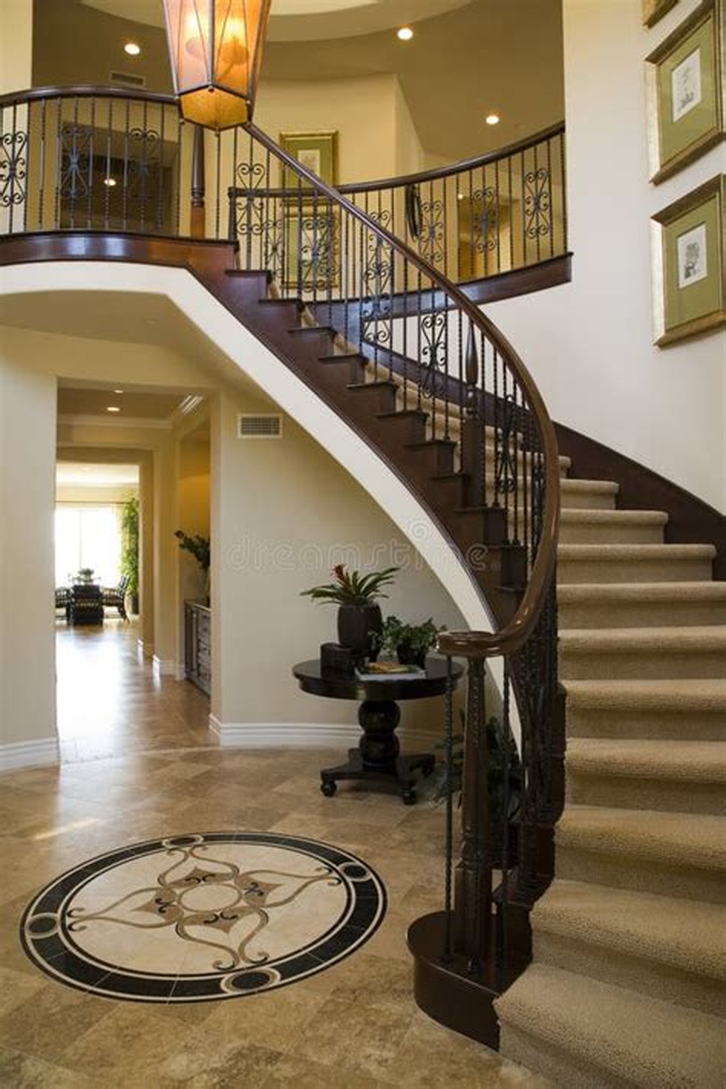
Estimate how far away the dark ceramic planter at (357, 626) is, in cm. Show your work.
Edges: (360, 604), (360, 655)
Real size ≈ 31.8 cm
Size in the image = 655 - 604 = 51 px
Focal length ≈ 730 px
Distance = focal length * real size / size in the image = 730 * 31.8 / 51 = 455.2 cm
